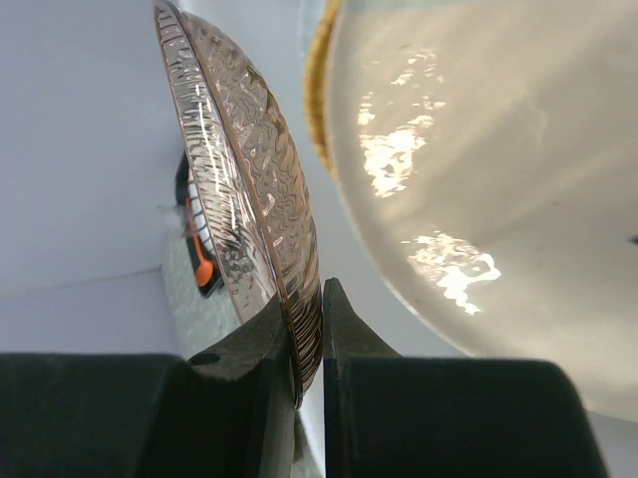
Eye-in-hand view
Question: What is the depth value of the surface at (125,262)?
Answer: The depth is 0.97 meters.

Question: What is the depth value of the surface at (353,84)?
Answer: The depth is 0.17 meters.

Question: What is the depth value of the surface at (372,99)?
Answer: The depth is 0.16 meters.

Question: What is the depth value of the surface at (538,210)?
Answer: The depth is 0.14 meters.

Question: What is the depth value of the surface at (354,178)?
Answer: The depth is 0.18 meters.

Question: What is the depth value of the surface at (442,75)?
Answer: The depth is 0.14 meters.

